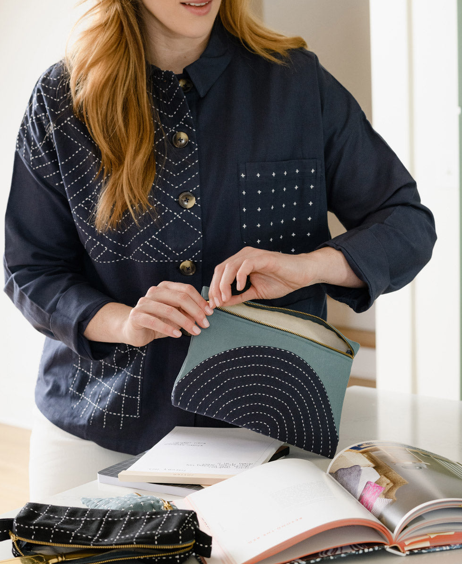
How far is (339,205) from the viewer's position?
1263mm

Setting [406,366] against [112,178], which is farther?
[406,366]

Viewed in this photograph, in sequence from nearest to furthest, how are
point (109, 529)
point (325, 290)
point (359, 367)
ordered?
point (109, 529) < point (325, 290) < point (359, 367)

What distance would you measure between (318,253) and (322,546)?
49 centimetres

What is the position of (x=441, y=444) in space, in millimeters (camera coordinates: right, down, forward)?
(345, 265, 1062)

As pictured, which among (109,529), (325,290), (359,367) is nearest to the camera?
(109,529)

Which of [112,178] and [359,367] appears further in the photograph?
[359,367]

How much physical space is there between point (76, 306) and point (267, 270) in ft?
1.17

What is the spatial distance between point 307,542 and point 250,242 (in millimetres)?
597

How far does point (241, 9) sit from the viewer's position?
4.04 ft

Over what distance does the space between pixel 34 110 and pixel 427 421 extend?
0.92m

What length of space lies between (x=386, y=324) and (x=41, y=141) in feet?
4.69

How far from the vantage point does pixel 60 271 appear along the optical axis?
4.02 feet

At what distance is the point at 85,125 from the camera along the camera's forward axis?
3.92 feet

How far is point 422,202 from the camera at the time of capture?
2119 millimetres

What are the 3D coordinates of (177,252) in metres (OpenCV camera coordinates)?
(-0.09, -0.05, 1.15)

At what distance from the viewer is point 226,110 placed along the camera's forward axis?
3.91 feet

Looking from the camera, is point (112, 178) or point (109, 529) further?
point (112, 178)

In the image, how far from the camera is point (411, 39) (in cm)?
207

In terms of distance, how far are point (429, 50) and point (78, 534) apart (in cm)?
186

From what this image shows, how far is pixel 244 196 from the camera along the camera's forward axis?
1.16 meters

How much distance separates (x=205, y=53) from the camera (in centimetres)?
118

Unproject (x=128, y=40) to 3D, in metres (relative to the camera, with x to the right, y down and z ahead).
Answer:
(-0.18, -0.43, 1.16)
